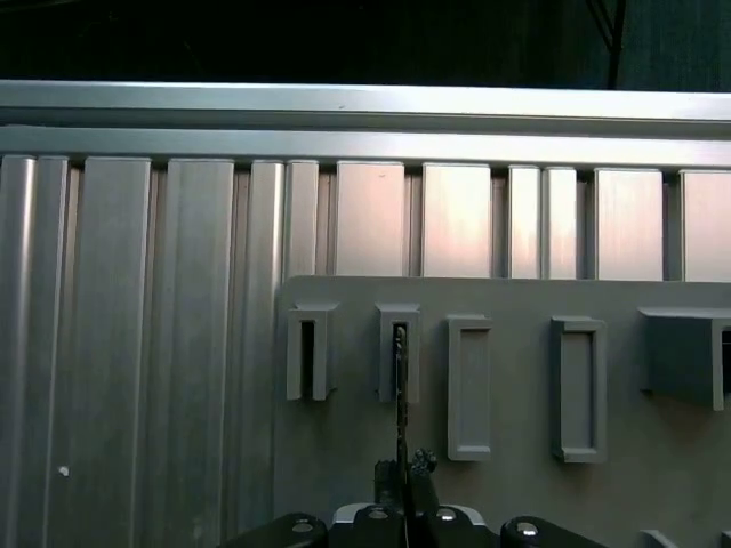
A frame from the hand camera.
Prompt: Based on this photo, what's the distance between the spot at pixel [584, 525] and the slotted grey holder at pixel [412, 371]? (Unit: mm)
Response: About 104 mm.

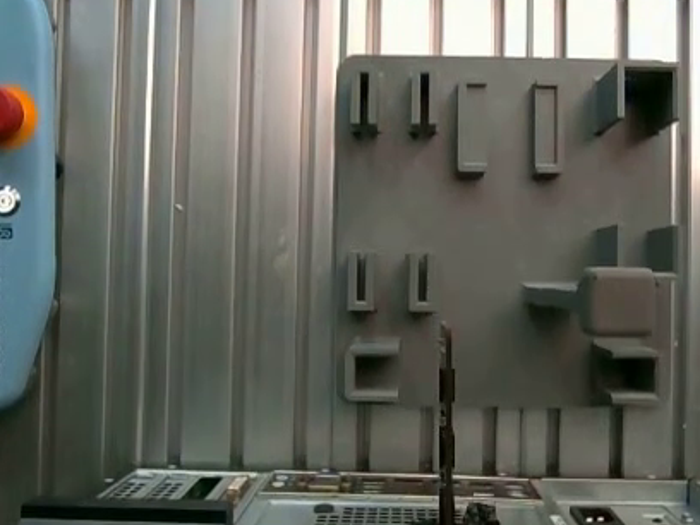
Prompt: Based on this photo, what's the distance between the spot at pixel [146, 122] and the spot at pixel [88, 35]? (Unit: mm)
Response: About 67 mm.

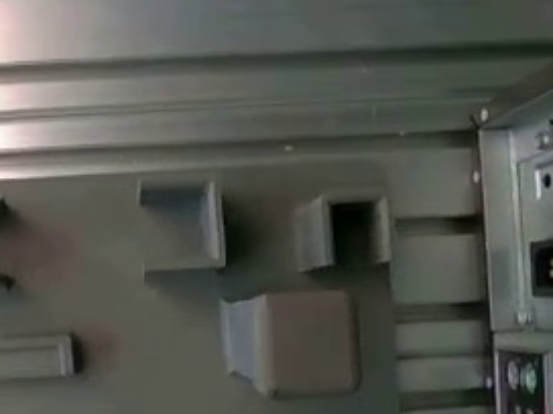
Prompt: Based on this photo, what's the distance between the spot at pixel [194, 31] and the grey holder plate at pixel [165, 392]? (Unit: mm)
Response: About 165 mm.

